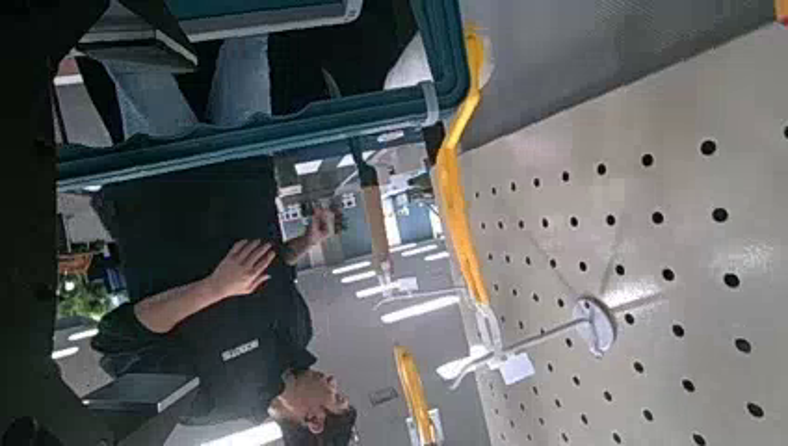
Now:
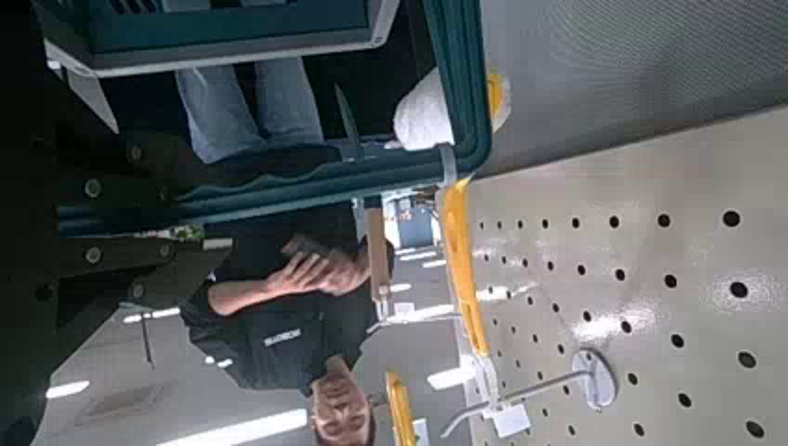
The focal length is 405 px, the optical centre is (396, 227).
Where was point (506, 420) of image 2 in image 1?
[511, 367]
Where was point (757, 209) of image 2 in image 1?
[731, 134]
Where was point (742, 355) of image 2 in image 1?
[727, 277]
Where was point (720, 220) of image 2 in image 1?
[698, 151]
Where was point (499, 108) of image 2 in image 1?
[482, 66]
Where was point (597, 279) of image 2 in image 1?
[589, 228]
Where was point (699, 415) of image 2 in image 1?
[693, 343]
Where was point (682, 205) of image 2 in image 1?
[663, 142]
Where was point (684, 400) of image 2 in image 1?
[678, 331]
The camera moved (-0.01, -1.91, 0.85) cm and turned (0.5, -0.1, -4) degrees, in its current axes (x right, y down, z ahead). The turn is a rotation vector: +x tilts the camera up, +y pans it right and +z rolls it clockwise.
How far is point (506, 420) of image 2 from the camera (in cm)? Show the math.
In image 1: (511, 367)
Lens distortion: small
Without the rotation = (511, 367) rotated by (-0.5, 0.1, 4) degrees = (502, 379)
Parallax in y = 379 - 420 = -41 px
Pixels from centre = 379 - 227 = 152 px
Depth = (focal length · move down - pixels from centre · move ahead) / parallax = (405 · (-1.91) - 152 · 0.85) / (-41) = (-773.55 - 129.2) / (-41) = -902.75 / (-41) = 22.0 cm
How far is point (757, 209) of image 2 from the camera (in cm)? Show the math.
In image 1: (731, 134)
Lens distortion: small
Without the rotation = (731, 134) rotated by (-0.5, 0.1, 4) degrees = (737, 161)
Parallax in y = 161 - 209 = -48 px
Pixels from centre = 161 - 227 = -66 px
Depth = (focal length · move down - pixels from centre · move ahead) / parallax = (405 · (-1.91) - (-66) · 0.85) / (-48) = (-773.55 - (-56.1)) / (-48) = -717.45 / (-48) = 14.9 cm
